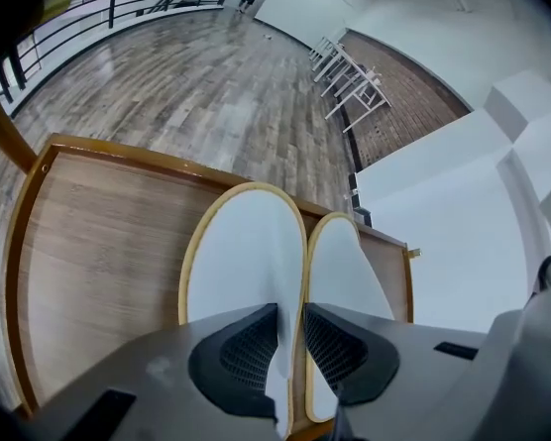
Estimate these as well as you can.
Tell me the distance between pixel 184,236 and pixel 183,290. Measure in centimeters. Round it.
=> 4cm
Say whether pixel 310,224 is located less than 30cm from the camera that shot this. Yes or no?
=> yes
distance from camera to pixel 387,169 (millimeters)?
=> 1122mm
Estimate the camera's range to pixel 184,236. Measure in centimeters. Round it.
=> 11cm
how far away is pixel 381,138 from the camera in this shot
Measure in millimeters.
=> 1427mm
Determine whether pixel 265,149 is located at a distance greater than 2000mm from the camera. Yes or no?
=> no
